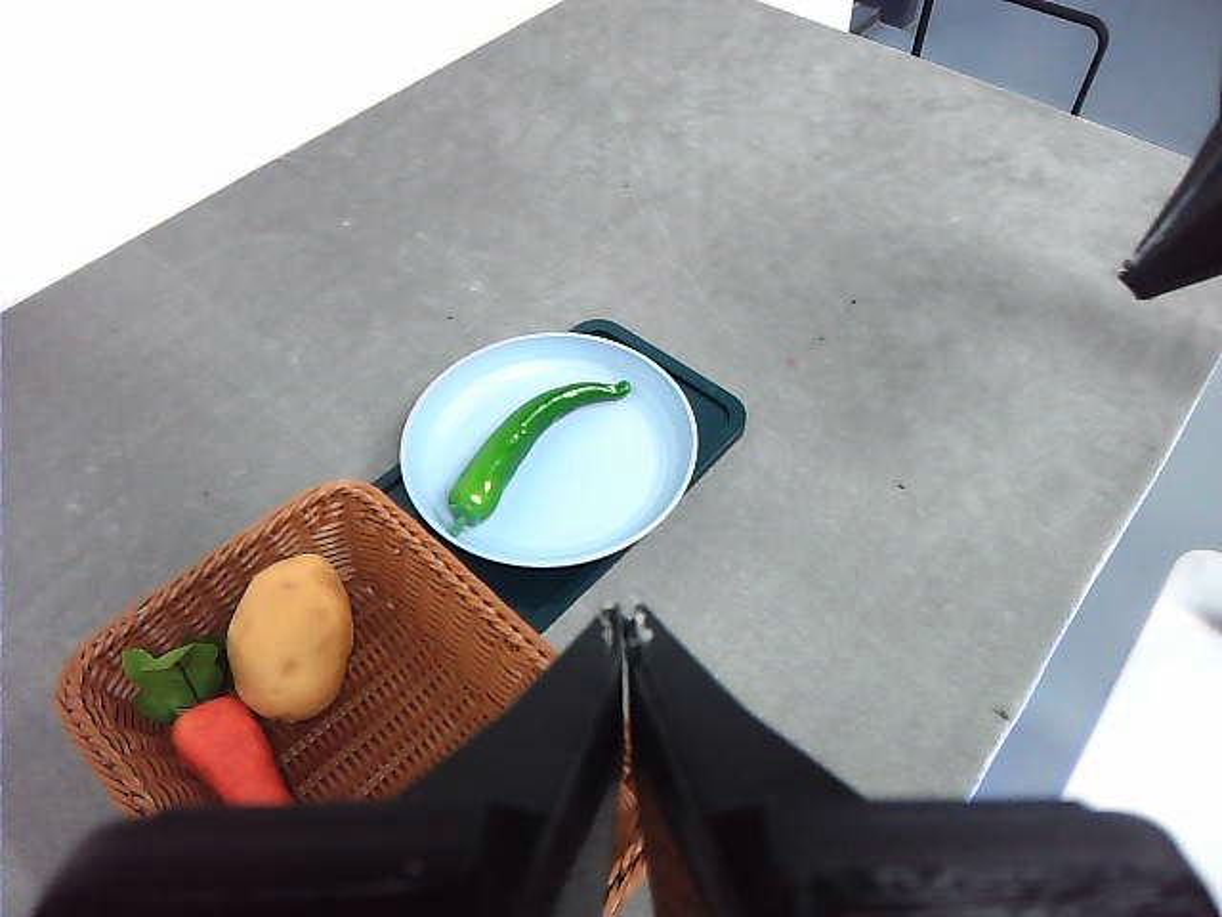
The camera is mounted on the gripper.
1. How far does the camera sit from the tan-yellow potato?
~17.9 inches.
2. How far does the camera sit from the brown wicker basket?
~20.0 inches.
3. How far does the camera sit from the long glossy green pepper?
~22.5 inches.
